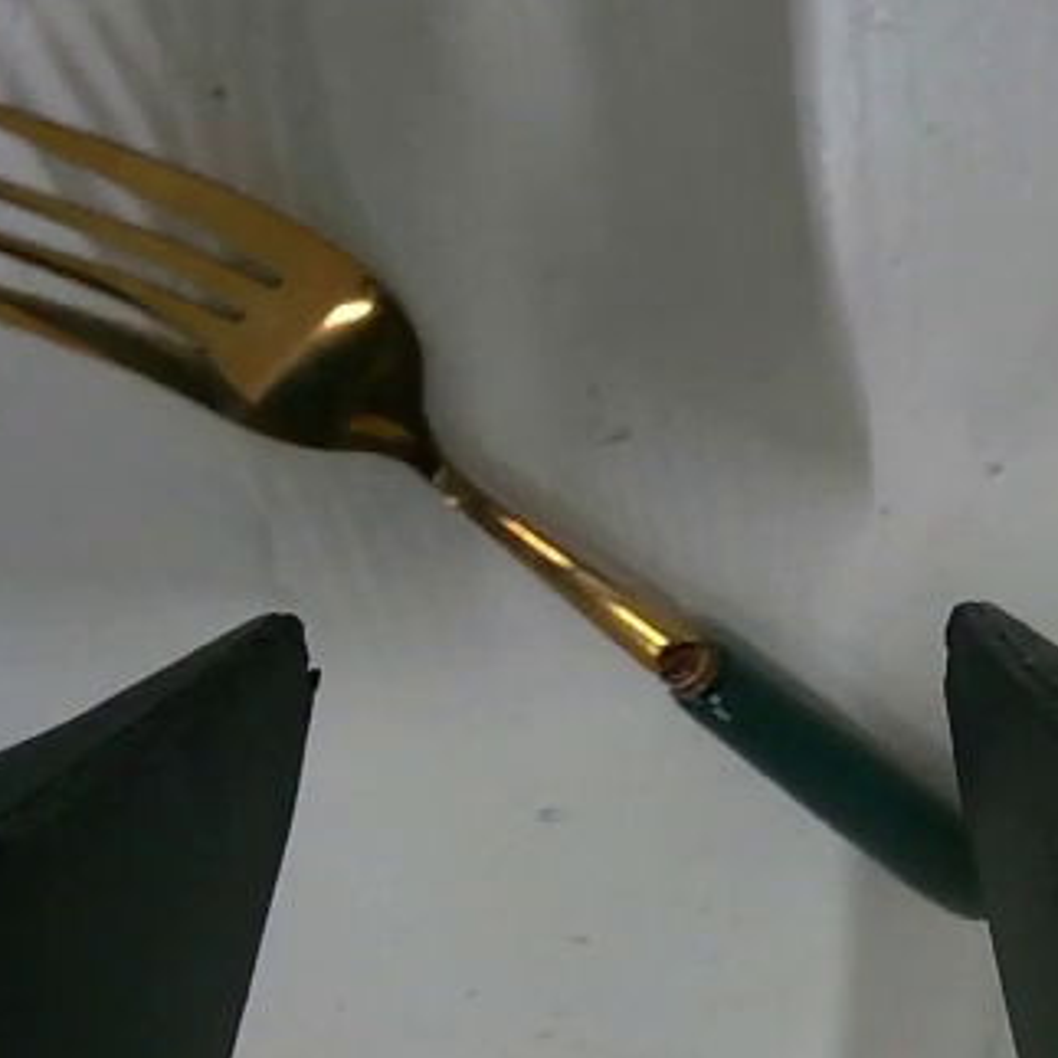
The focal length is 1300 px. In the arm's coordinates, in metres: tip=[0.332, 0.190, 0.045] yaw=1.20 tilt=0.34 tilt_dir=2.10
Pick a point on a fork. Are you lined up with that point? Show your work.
Fork: pixel (276, 332)
Where the gripper would land: (596, 537)
Error right in the picture ≈ -0.033 m
Error up in the picture ≈ 0.035 m
Picture right, in the arm's axes = (cos(yaw), sin(yaw)) = (cos(1.20), sin(1.20)) = (0.362, 0.932)
Picture up, in the arm's axes = (-sin(yaw), cos(yaw)) = (-0.932, 0.362)
Move = error right × picture right + error up × picture up = -0.033 × (0.362, 0.932) + 0.035 × (-0.932, 0.362) = (-0.045, -0.018) m
Target = tip + move = (0.332, 0.190) + (-0.045, -0.018) = (0.287, 0.172) m
Distance to move = √((-0.045)² + (-0.018)²) = 0.048 m
Lined up (within 0.02 m)? 0.048 ≥ 0.02, so no
